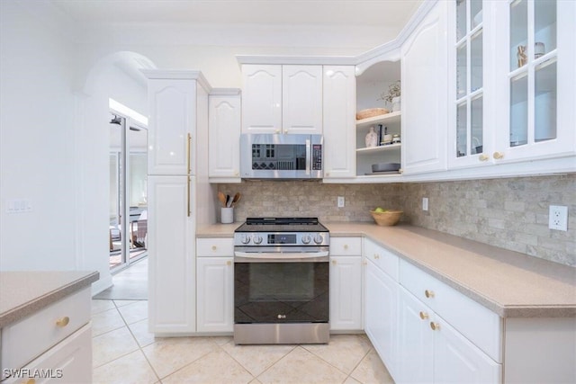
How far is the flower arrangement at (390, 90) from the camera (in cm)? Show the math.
Opposite edges: (399, 80), (380, 100)
Real span: about 27.4 cm
Apparent span = sqrt((399 - 380)^2 + (100 - 80)^2) = 28 px
Focal length: about 250 px
Depth = focal length * real span / apparent span = 250 * 27.4 / 28 = 244.6 cm
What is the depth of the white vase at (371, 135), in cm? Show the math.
Opposite edges: (371, 126), (371, 147)
Real span: about 20.8 cm
Apparent span = 147 - 126 = 21 px
Depth = focal length * real span / apparent span = 250 * 20.8 / 21 = 247.6 cm
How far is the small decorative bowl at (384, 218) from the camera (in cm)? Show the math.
Opposite edges: (370, 212), (402, 212)
Real span: about 30.2 cm
Apparent span = 402 - 370 = 32 px
Depth = focal length * real span / apparent span = 250 * 30.2 / 32 = 235.9 cm
